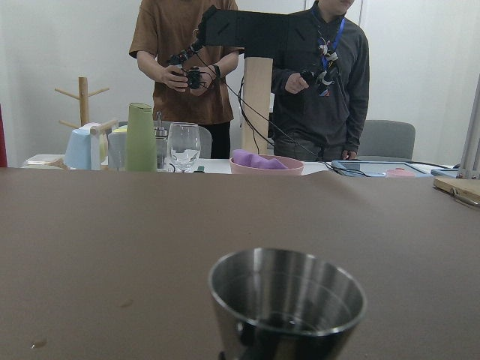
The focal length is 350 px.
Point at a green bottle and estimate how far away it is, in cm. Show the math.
Location: (140, 157)
Edge pixels: (127, 137), (154, 137)
Span in pixels = 154 - 127 = 27 px
Physical span ≈ 5.6 cm
Distance = focal length × physical span / span in pixels = 350 × 5.6 / 27 = 72.6 cm
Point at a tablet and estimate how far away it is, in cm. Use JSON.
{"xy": [376, 169], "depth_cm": 124.8}
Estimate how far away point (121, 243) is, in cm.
39.0
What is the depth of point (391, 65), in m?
2.673
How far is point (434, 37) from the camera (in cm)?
266.9
